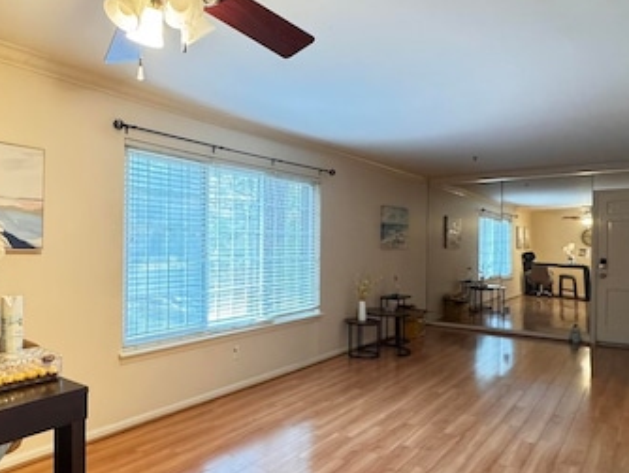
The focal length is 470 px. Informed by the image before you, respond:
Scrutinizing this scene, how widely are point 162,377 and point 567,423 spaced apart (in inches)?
120

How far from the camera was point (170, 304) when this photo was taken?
11.4 ft

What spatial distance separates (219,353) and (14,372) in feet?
9.18

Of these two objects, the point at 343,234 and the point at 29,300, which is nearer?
the point at 29,300

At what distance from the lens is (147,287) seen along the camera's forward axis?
10.8 ft

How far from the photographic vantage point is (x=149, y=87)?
3111 mm

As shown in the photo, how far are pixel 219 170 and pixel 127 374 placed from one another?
1.83 m

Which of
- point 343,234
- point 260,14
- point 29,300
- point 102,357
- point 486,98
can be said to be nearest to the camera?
point 260,14

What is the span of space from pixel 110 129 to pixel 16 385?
7.29ft

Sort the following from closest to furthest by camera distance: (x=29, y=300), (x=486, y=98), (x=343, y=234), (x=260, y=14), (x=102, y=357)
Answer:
(x=260, y=14), (x=29, y=300), (x=102, y=357), (x=486, y=98), (x=343, y=234)

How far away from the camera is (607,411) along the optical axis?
433cm

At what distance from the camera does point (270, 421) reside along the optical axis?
350 cm

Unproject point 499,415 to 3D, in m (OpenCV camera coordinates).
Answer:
(1.37, 1.42, 4.06)

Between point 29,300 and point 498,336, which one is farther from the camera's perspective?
point 498,336

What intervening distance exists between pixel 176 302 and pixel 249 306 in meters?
0.92

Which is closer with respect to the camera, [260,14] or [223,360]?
[260,14]

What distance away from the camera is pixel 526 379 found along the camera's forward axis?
521 centimetres

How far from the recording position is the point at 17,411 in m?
1.05

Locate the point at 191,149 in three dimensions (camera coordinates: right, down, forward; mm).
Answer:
(-1015, -685, 3636)

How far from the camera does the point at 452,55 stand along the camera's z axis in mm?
2898

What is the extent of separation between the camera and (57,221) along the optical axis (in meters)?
2.65

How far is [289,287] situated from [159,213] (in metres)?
1.85

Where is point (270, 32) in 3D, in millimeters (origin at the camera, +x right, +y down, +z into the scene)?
(-181, -725, 1707)
